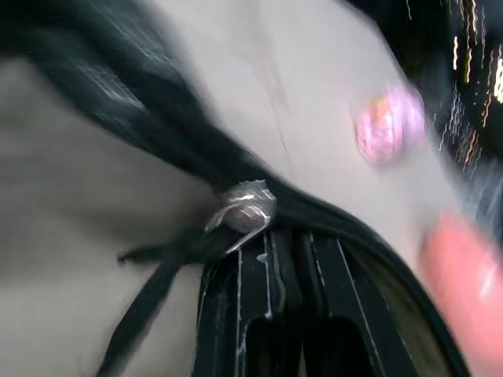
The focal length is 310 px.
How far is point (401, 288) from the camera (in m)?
0.078
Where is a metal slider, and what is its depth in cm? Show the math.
Position in the image: (248, 204)
Edge pixels: (225, 193), (256, 234)
Size in the image = √((256 - 225)² + (234 - 193)²) = 51 px
Real size ≈ 1.2 cm
Distance = focal length × real size / size in the image = 310 × 1.2 / 51 = 7.3 cm
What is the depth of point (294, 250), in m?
0.073
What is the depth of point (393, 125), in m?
0.324
